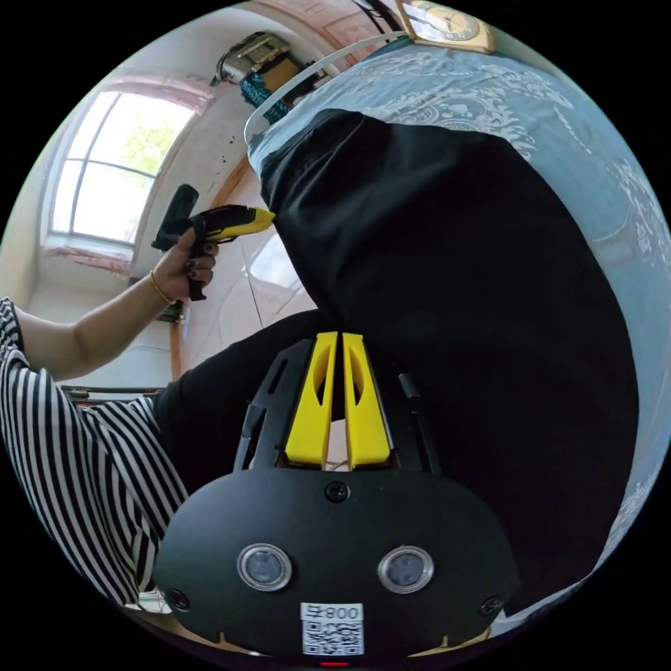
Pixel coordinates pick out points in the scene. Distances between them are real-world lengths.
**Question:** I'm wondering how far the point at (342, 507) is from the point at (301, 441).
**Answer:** 2.8 centimetres

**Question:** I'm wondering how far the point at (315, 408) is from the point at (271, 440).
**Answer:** 2.1 centimetres

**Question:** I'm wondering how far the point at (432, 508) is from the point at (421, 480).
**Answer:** 0.9 centimetres

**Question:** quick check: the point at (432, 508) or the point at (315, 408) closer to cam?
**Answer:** The point at (432, 508)

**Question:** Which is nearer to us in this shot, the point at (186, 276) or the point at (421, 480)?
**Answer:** The point at (421, 480)

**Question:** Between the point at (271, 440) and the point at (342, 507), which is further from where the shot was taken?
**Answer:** The point at (271, 440)

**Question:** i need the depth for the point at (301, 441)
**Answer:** 6.3 centimetres

